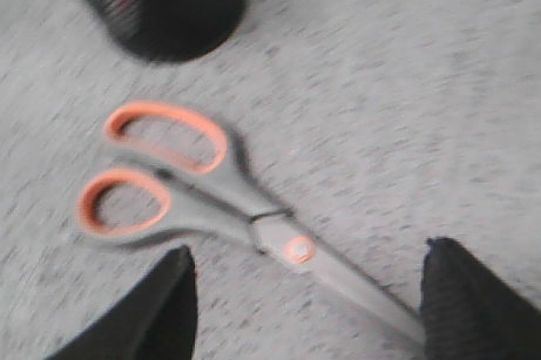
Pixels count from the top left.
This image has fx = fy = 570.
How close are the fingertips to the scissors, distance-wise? 15.1 centimeters
